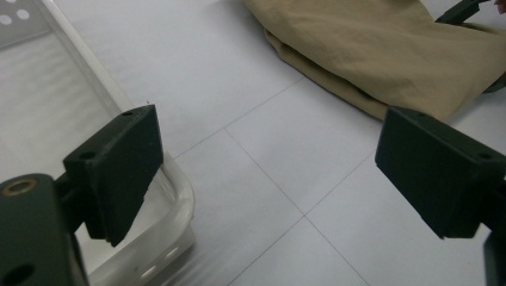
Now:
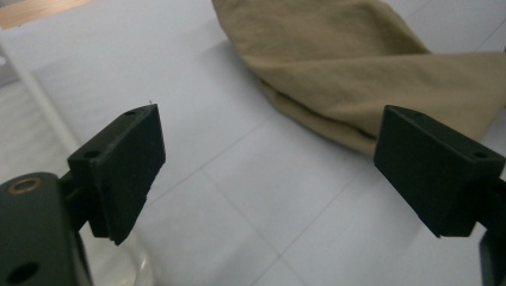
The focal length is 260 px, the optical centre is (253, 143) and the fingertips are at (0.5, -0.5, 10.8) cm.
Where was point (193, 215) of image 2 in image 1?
[217, 171]
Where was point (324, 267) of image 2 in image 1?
[348, 229]
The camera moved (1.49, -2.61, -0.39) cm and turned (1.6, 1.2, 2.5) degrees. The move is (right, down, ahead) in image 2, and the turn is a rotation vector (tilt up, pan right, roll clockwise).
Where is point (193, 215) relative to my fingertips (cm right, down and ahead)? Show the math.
Match in image 1: (217, 171)
Lens distortion: small
Corrected for the turn = (217, 171) rotated by (-1.6, -1.2, -2.5) degrees = (213, 180)
Disparity in y = 180 - 215 = -35 px
Pixels from centre = 180 - 143 = 37 px
Depth = (focal length × move down - pixels from centre × move ahead) / disparity = (260 × (-2.61) - 37 × (-0.39)) / (-35) = (-678.6 - (-14.43)) / (-35) = -664.17 / (-35) = 19.0 cm
Right of the camera = (x - centre x) × depth / focal length = (193 - 253) × 19.0 / 260 = -4.4 cm
Down from the camera = (y - centre y) × depth / focal length = (215 - 143) × 19.0 / 260 = 5.3 cm
Offset = (right, down, depth) - fingertips = (-4.4, 5.3, 19.0) - (0.5, -0.5, 10.8) = (-4.9, 5.8, 8.2) cm
Is that point where the fingertips would close? no
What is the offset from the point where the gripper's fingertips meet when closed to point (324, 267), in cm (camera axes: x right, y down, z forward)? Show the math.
Match in image 1: (348, 229)
Lens distortion: small
Corrected for the turn = (348, 229) rotated by (-1.6, -1.2, -2.5) degrees = (347, 232)
Disparity in y = 232 - 267 = -35 px
Pixels from centre = 232 - 143 = 89 px
Depth = (focal length × move down - pixels from centre × move ahead) / disparity = (260 × (-2.61) - 89 × (-0.39)) / (-35) = (-678.6 - (-34.71)) / (-35) = -643.89 / (-35) = 18.4 cm
Right of the camera = (x - centre x) × depth / focal length = (324 - 253) × 18.4 / 260 = 5.0 cm
Down from the camera = (y - centre y) × depth / focal length = (267 - 143) × 18.4 / 260 = 8.8 cm
Offset = (right, down, depth) - fingertips = (5.0, 8.8, 18.4) - (0.5, -0.5, 10.8) = (4.5, 9.3, 7.6) cm
Is that point where the fingertips would close? no
